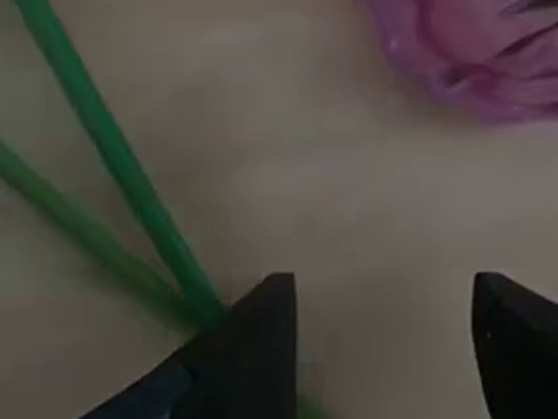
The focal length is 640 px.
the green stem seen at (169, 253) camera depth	12.3 cm
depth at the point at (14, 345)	11.9 cm
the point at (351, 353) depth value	13.5 cm
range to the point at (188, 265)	12.4 cm
